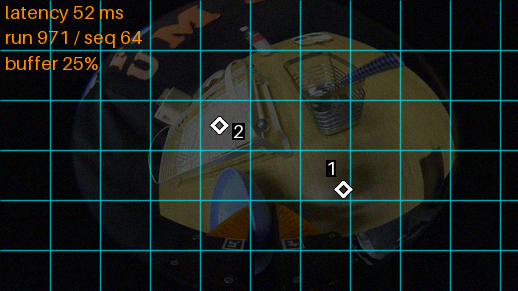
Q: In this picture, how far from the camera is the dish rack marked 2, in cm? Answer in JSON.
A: {"result_cm": 34.3}
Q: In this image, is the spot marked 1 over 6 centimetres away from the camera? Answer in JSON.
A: {"result": true}
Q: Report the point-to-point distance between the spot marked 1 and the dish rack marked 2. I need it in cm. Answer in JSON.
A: {"result_cm": 33.1}
